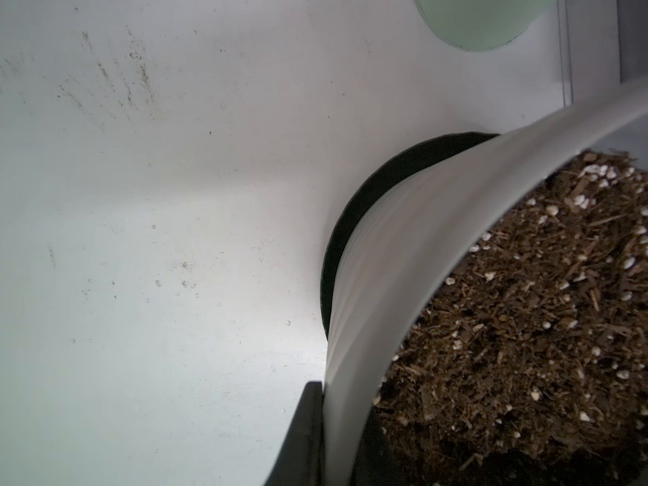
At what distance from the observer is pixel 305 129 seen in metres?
0.215

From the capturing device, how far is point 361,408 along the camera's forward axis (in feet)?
0.225

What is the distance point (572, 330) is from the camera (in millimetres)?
142

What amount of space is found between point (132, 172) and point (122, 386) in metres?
0.174

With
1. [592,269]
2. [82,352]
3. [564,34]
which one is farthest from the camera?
[82,352]

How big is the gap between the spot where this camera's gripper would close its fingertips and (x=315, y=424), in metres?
0.022

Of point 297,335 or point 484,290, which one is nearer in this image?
point 484,290

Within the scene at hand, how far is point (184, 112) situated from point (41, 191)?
5.12 inches

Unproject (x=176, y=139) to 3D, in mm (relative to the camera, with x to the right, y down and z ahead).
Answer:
(-115, -76, 220)

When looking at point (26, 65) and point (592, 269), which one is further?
point (26, 65)

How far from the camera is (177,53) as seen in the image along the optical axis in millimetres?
211

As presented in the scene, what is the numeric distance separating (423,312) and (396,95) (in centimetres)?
15.6

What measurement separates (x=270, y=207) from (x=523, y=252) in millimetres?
175

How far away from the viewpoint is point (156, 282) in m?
0.235

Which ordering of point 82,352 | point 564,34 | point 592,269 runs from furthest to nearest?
point 82,352 > point 564,34 > point 592,269

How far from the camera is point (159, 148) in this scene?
221mm

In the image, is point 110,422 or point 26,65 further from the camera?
point 110,422

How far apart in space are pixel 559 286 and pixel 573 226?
3.1 cm

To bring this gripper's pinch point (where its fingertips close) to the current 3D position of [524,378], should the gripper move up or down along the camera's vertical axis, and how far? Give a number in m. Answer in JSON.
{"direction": "down", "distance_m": 0.022}

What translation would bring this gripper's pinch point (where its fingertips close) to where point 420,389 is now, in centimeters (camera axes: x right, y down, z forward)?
(5.2, 3.1, 6.1)

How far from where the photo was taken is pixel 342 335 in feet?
0.268

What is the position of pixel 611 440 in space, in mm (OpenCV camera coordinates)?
(153, 98, 137)

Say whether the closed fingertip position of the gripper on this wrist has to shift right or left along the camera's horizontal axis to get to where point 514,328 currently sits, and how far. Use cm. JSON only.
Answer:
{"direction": "right", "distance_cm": 10.2}

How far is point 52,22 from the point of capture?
0.212m

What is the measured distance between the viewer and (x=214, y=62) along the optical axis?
21.1cm

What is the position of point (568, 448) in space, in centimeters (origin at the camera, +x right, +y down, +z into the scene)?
(13.3, 10.5, 14.2)

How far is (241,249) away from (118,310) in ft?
0.381
